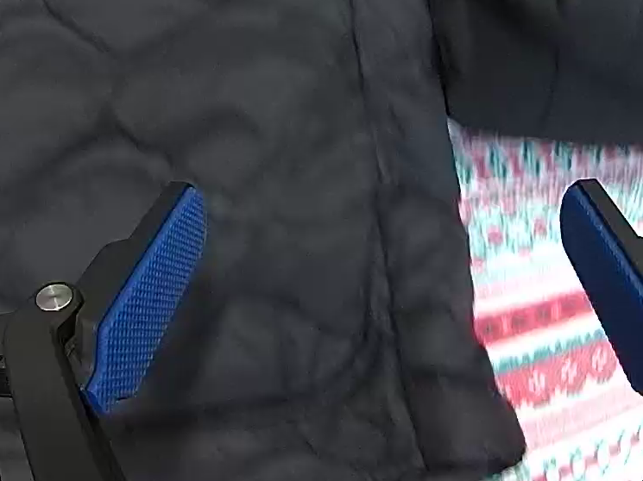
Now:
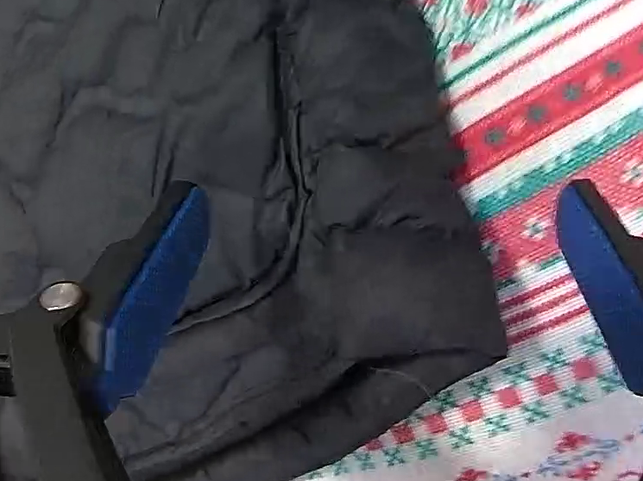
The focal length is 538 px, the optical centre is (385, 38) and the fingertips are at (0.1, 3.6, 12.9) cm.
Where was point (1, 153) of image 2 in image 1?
out of view
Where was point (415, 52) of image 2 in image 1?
[468, 257]
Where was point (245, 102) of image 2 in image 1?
[350, 252]
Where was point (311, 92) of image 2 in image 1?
[403, 263]
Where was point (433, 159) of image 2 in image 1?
[470, 332]
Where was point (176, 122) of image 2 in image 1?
[274, 242]
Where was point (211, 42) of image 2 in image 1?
[320, 187]
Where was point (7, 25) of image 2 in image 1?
out of view
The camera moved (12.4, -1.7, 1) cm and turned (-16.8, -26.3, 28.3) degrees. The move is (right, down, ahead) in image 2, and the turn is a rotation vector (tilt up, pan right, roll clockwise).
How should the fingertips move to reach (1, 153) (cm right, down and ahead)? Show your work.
Match in image 1: out of view, so can't triangulate
Depth by eye ≈ 20.6 cm
Right of the camera ≈ -18.6 cm
Down from the camera ≈ 5.5 cm
From the fingertips = (right, down, depth) − fingertips = (-18.6, 5.5, 20.6) − (0.1, 3.6, 12.9) = (-18.7, 1.9, 7.7) cm
Between the fingers? no
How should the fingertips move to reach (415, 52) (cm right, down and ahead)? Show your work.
Match in image 1: (468, 257)
Lens distortion: large, but it mostly cancels out here
Without the rotation = (468, 257) rotated by (16.8, 26.3, -28.3) degrees = (817, -21)
Parallax in x = 817 − 415 = 402 px
Pixels from centre = 817 − 385 = 432 px
Depth = (focal length × move right − pixels from centre × move ahead) ÷ parallax = (538 × 12.4 − 432 × 1) ÷ 402 = (6671.2 − 432) ÷ 402 = 6239.2 ÷ 402 = 15.5 cm
Right of the camera = (x − centre x) × depth ÷ focal length = (415 − 385) × 15.5 ÷ 538 = 0.9 cm
Down from the camera = (y − centre y) × depth ÷ focal length = (52 − 38) × 15.5 ÷ 538 = 0.4 cm
From the fingertips = (right, down, depth) − fingertips = (0.9, 0.4, 15.5) − (0.1, 3.6, 12.9) = (0.8, -3.2, 2.6) cm
Between the fingers? no
